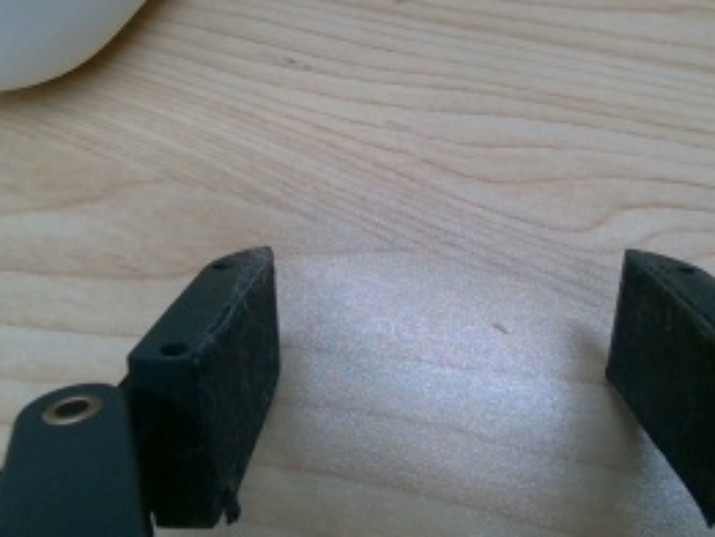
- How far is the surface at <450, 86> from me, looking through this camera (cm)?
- ~14.2 cm
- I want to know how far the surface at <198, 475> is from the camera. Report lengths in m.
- ~0.070 m
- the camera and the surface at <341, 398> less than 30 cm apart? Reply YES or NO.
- YES
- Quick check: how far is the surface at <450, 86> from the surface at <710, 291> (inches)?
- ~3.3 in
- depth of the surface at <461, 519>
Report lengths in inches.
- ~3.8 in
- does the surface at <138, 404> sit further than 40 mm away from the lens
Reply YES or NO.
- YES
